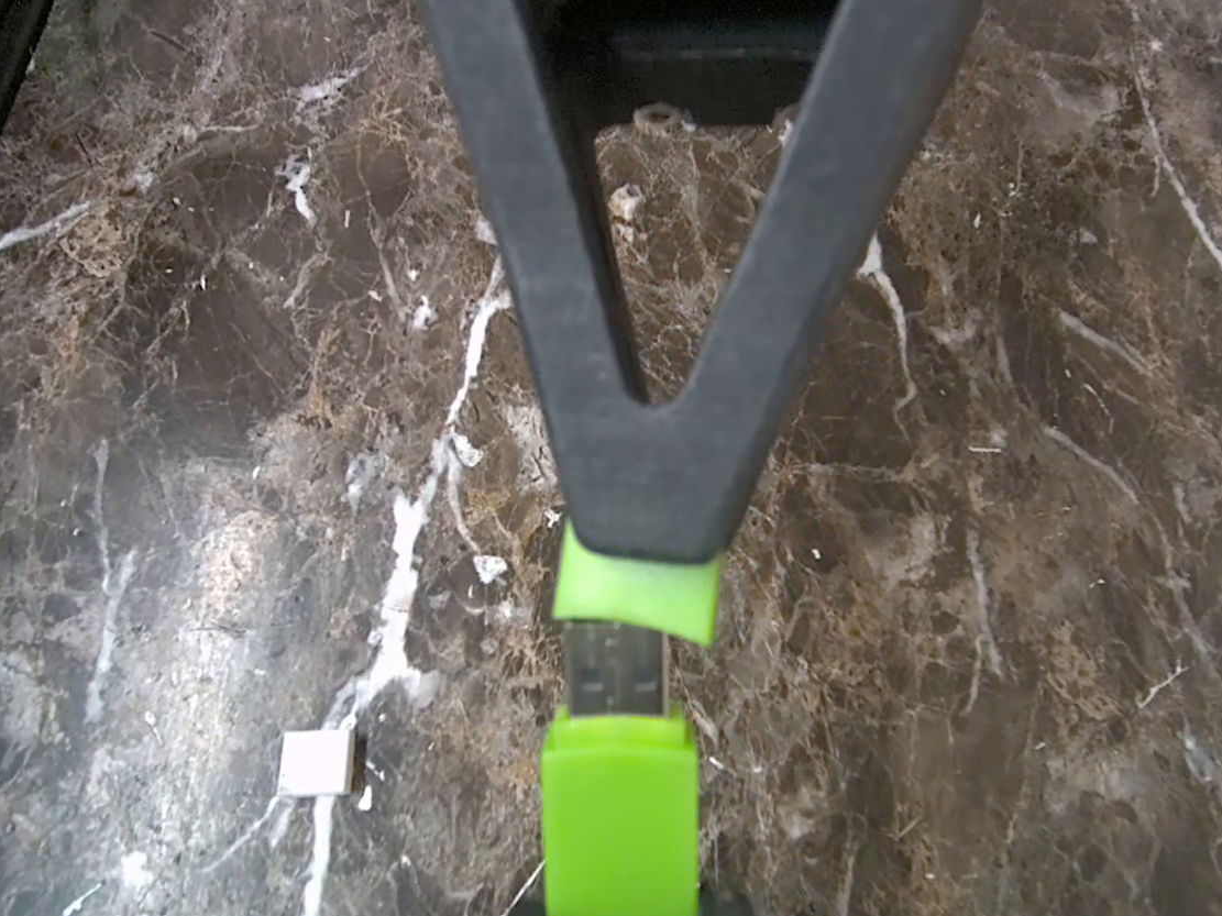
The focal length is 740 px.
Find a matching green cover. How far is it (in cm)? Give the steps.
Pixel: (639, 597)
Endpoints: (559, 571), (718, 597)
Apparent size = sqrt((718 - 559)^2 + (597 - 571)^2) = 161 px
Real size ≈ 1.8 cm
Depth = focal length * real size / apparent size = 740 * 1.8 / 161 = 8.3 cm
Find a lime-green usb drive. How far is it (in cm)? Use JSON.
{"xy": [618, 862], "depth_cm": 8.9}
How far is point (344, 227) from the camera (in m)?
0.276
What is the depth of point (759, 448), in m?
0.075
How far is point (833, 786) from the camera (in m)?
0.226
